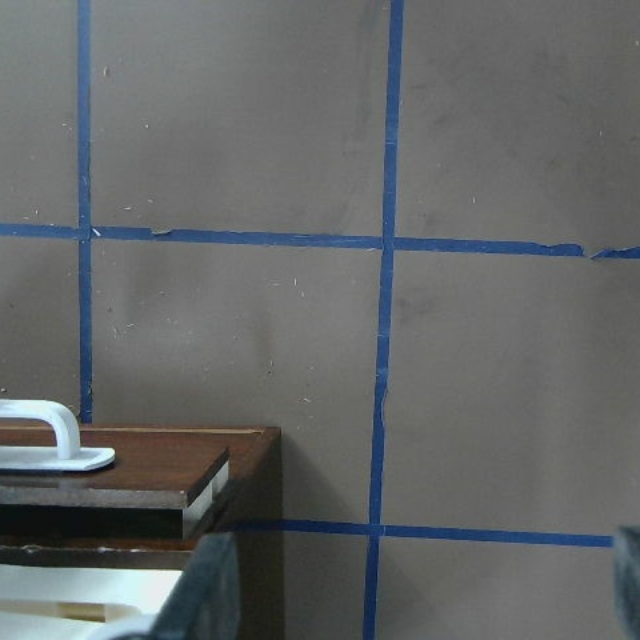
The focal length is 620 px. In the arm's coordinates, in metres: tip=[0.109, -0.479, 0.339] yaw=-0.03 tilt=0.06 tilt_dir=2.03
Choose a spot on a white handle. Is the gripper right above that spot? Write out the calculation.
White handle: at (50, 412)
Going straight down, the gripper lands at: (405, 370)
Error right in the image ≈ -0.217 m
Error up in the image ≈ -0.005 m
Image right, in the arm's axes = (cos(yaw), sin(yaw)) = (cos(-0.03), sin(-0.03)) = (1.000, -0.030)
Image up, in the arm's axes = (-sin(yaw), cos(yaw)) = (0.030, 1.000)
Move = error right × image right + error up × image up = -0.217 × (1.000, -0.030) + (-0.005) × (0.030, 1.000) = (-0.217, 0.002) m
Target = tip + move = (0.109, -0.479) + (-0.217, 0.002) = (-0.108, -0.477) m
Length of the move = √((-0.217)² + 0.002²) = 0.217 m
Lined up (within 0.02 m)? 0.217 ≥ 0.02, so no
